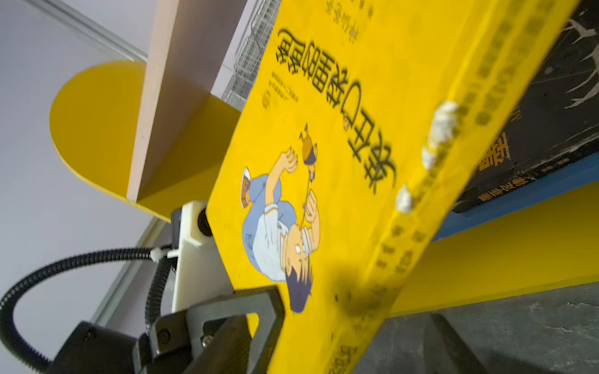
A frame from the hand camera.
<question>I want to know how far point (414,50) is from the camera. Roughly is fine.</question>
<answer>8 centimetres</answer>
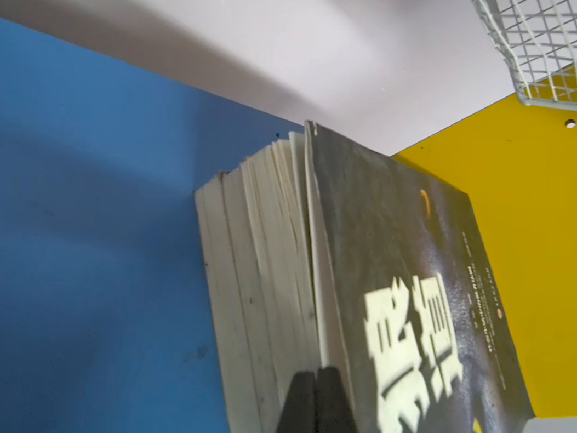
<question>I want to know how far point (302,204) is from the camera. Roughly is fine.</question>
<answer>11 centimetres</answer>
